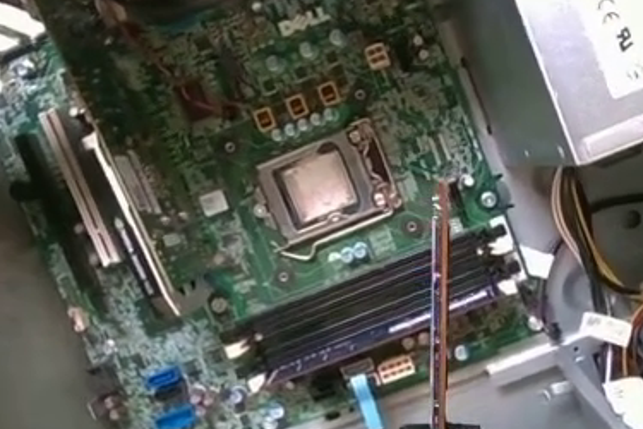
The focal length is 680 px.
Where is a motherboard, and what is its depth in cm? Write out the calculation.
Location: (225, 174)
Edge pixels: (44, 256), (465, 99)
Size in the image = √((465 − 44)² + (256 − 99)²) = 449 px
True size ≈ 24.5 cm
Depth = focal length × true size ÷ size in the image = 680 × 24.5 ÷ 449 = 37.1 cm
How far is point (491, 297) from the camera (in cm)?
34.8
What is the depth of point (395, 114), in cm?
36.0
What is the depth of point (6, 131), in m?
0.364
